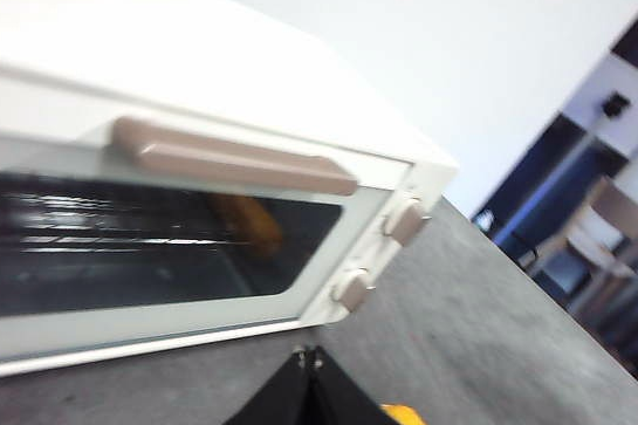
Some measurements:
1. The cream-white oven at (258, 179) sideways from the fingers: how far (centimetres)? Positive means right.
-2.5
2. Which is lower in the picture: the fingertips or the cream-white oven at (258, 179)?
the fingertips
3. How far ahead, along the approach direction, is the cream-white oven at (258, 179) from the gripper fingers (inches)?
5.5
